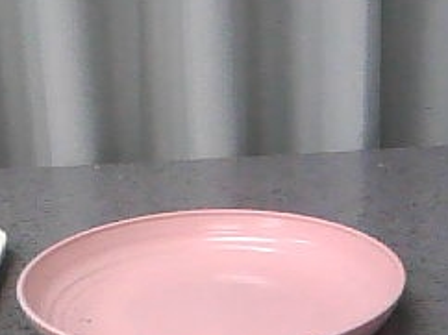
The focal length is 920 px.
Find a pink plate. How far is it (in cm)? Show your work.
Location: (260, 295)
Edge pixels: (17, 291), (398, 297)
Apparent span = √((398 - 17)² + (297 - 291)²) = 381 px
Real span ≈ 18.9 cm
Distance from the camera = focal length · real span / apparent span = 920 · 18.9 / 381 = 45.6 cm
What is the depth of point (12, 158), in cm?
83.5
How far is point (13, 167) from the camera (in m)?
0.835
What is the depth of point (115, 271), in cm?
52.7
